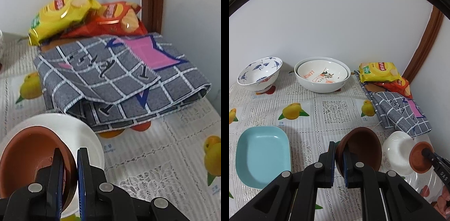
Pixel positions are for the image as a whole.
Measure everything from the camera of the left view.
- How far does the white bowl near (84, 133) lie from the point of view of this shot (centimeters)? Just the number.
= 19.2
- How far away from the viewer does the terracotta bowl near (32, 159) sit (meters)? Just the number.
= 0.128
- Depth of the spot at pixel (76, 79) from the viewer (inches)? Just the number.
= 9.8
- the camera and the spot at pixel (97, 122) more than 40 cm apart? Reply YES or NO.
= NO
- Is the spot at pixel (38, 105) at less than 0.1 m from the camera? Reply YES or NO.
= NO
